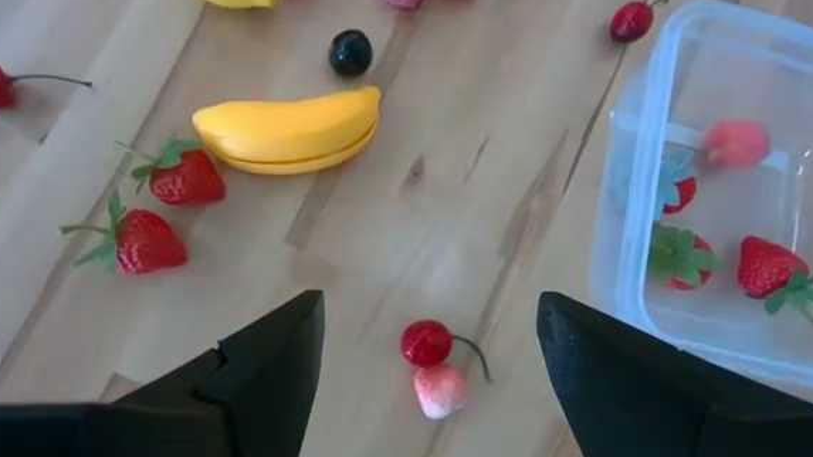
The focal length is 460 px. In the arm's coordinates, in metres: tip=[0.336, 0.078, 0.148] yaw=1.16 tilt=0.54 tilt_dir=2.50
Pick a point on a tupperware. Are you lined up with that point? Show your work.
Tupperware: at (742, 64)
Going straight down, the gripper lands at: (375, 311)
Error right in the image ~ 0.233 m
Error up in the image ~ 0.154 m
Image right, in the arm's axes = (cos(yaw), sin(yaw)) = (cos(1.16), sin(1.16)) = (0.399, 0.917)
Image up, in the arm's axes = (-sin(yaw), cos(yaw)) = (-0.917, 0.399)
Move = error right * image right + error up * image up = 0.233 * (0.399, 0.917) + 0.154 * (-0.917, 0.399) = (-0.048, 0.275) m
New position = tip + move = (0.336, 0.078) + (-0.048, 0.275) = (0.288, 0.353) m
Length of the move = sqrt((-0.048)**2 + 0.275**2) = 0.279 m
Lined up (within 0.02 m)? 0.279 >= 0.02, so no
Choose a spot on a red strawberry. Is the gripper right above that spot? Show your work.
Red strawberry: at (773, 270)
Going straight down, the gripper lands at: (375, 311)
Error right in the image ~ 0.223 m
Error up in the image ~ 0.022 m
Image right, in the arm's axes = (cos(yaw), sin(yaw)) = (cos(1.16), sin(1.16)) = (0.399, 0.917)
Image up, in the arm's axes = (-sin(yaw), cos(yaw)) = (-0.917, 0.399)
Move = error right * image right + error up * image up = 0.223 * (0.399, 0.917) + 0.022 * (-0.917, 0.399) = (0.069, 0.213) m
New position = tip + move = (0.336, 0.078) + (0.069, 0.213) = (0.405, 0.291) m
Length of the move = sqrt(0.069**2 + 0.213**2) = 0.224 m
Lined up (within 0.02 m)? 0.224 >= 0.02, so no
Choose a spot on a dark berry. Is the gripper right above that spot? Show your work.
Dark berry: at (351, 46)
Going straight down, the gripper lands at: (375, 311)
Error right in the image ~ -0.016 m
Error up in the image ~ 0.137 m
Image right, in the arm's axes = (cos(yaw), sin(yaw)) = (cos(1.16), sin(1.16)) = (0.399, 0.917)
Image up, in the arm's axes = (-sin(yaw), cos(yaw)) = (-0.917, 0.399)
Move = error right * image right + error up * image up = -0.016 * (0.399, 0.917) + 0.137 * (-0.917, 0.399) = (-0.132, 0.040) m
New position = tip + move = (0.336, 0.078) + (-0.132, 0.040) = (0.204, 0.118) m
Length of the move = sqrt((-0.132)**2 + 0.040**2) = 0.138 m
Lined up (within 0.02 m)? 0.138 >= 0.02, so no
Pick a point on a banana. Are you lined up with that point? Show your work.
Banana: at (271, 138)
Going straight down, the gripper lands at: (375, 311)
Error right in the image ~ -0.053 m
Error up in the image ~ 0.083 m
Image right, in the arm's axes = (cos(yaw), sin(yaw)) = (cos(1.16), sin(1.16)) = (0.399, 0.917)
Image up, in the arm's axes = (-sin(yaw), cos(yaw)) = (-0.917, 0.399)
Move = error right * image right + error up * image up = -0.053 * (0.399, 0.917) + 0.083 * (-0.917, 0.399) = (-0.097, -0.015) m
New position = tip + move = (0.336, 0.078) + (-0.097, -0.015) = (0.239, 0.063) m
Length of the move = sqrt((-0.097)**2 + (-0.015)**2) = 0.098 m
Lined up (within 0.02 m)? 0.098 >= 0.02, so no
